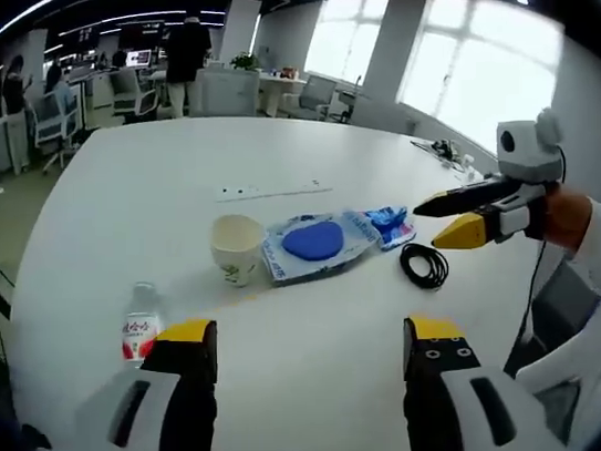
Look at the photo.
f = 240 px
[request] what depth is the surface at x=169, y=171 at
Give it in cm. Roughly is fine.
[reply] Somewhere near 49 cm.
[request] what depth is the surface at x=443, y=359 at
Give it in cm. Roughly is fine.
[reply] Somewhere near 7 cm.
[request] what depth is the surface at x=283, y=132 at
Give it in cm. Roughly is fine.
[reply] Somewhere near 86 cm.
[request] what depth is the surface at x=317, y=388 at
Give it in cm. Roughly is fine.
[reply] Somewhere near 22 cm.
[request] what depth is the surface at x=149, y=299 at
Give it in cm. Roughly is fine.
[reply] Somewhere near 21 cm.
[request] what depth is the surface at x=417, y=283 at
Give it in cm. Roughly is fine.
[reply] Somewhere near 38 cm.
